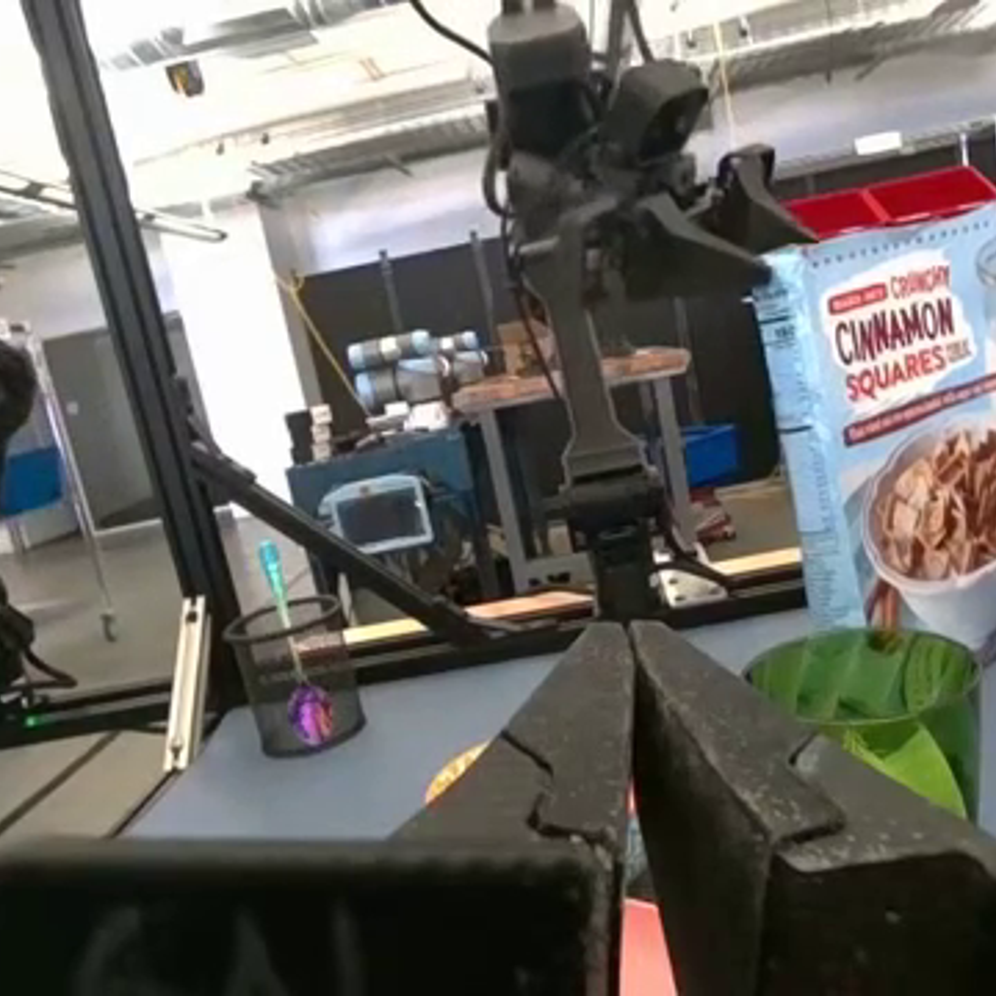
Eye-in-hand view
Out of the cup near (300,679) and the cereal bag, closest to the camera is the cereal bag.
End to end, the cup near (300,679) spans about 11 centimetres.
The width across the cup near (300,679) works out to 8 centimetres.
